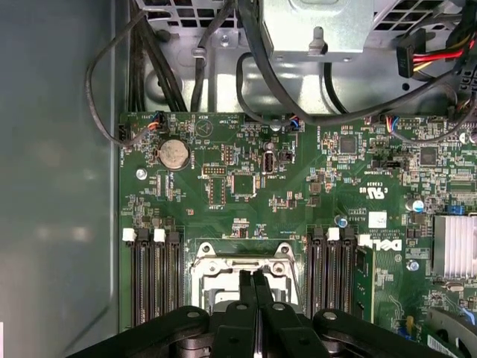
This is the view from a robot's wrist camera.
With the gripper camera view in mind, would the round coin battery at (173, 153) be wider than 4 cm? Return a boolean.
False
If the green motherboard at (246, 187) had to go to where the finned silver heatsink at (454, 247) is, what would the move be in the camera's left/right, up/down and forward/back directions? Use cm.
14.5 cm right, then 4.2 cm down, then 1.0 cm back
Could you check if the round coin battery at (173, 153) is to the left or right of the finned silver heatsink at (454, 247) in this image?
Left
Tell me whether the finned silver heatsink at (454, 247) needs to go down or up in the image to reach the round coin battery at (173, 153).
Up
